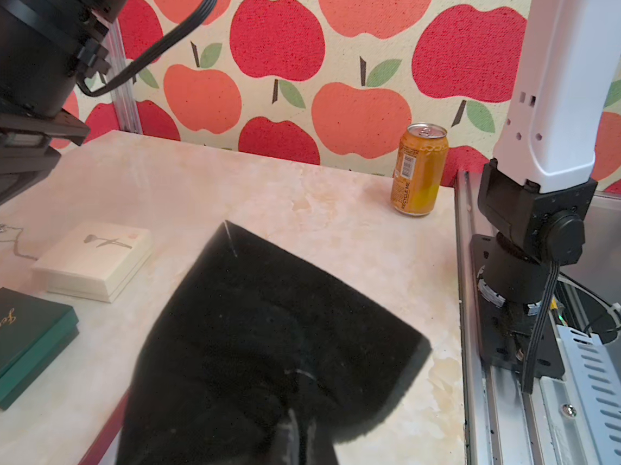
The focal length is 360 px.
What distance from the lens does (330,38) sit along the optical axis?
62.6 cm

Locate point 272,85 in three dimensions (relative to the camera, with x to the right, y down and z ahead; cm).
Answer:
(-7.5, -26.7, 70.0)

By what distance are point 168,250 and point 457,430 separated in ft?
1.202

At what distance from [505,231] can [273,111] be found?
20.37 inches

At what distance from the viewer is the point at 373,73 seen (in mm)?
633

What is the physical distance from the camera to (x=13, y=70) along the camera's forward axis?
150mm

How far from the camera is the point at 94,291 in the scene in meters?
0.378

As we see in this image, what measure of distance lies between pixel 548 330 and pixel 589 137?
186 millimetres

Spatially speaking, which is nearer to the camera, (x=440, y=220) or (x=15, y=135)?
(x=15, y=135)

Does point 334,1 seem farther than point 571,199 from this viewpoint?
Yes

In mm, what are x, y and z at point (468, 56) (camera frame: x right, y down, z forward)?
(248, -262, 578)

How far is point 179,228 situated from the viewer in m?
0.502

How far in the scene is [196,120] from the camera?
79.6 cm

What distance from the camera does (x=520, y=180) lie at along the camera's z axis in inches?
12.03

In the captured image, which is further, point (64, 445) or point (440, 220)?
point (440, 220)

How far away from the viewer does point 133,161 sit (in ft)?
2.166

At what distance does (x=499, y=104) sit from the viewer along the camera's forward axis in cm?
59.9

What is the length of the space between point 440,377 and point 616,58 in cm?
26.4

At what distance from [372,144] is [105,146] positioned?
0.521 metres

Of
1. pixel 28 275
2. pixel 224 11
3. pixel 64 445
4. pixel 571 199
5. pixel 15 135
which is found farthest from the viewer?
pixel 224 11

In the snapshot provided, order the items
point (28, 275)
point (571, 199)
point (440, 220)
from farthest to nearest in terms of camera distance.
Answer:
1. point (440, 220)
2. point (28, 275)
3. point (571, 199)

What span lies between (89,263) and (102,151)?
39.0 cm

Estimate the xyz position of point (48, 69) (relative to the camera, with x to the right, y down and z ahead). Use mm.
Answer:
(-117, -68, 158)
